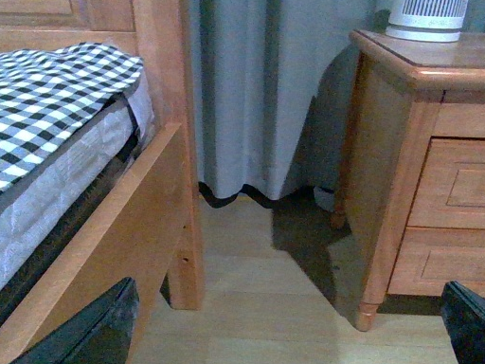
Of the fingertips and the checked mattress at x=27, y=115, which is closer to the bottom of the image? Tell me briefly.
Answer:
The fingertips are closer to the bottom edge than the checked mattress at x=27, y=115.
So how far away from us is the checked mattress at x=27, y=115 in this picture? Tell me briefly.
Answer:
Roughly 11.6 in from the viewpoint.
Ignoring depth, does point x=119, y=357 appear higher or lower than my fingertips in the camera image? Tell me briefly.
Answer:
Point x=119, y=357 is lower in the camera image.
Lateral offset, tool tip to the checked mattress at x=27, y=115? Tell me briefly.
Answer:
Roughly 7.3 in left.
